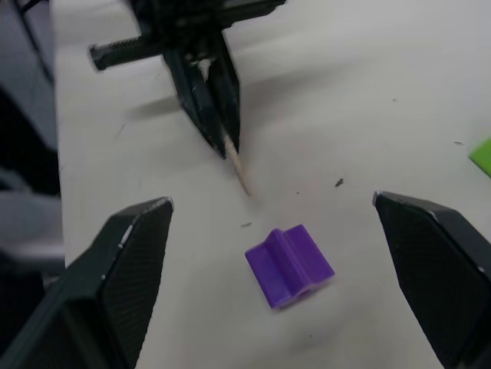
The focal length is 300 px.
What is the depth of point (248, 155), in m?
0.188
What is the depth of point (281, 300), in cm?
13.6
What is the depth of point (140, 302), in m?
0.073
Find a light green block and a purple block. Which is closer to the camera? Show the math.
Light green block: pixel (481, 155), depth ~ 18.1 cm
Purple block: pixel (288, 265), depth ~ 13.7 cm
Compare the depths: 13.7 < 18.1
Closer to the camera: purple block
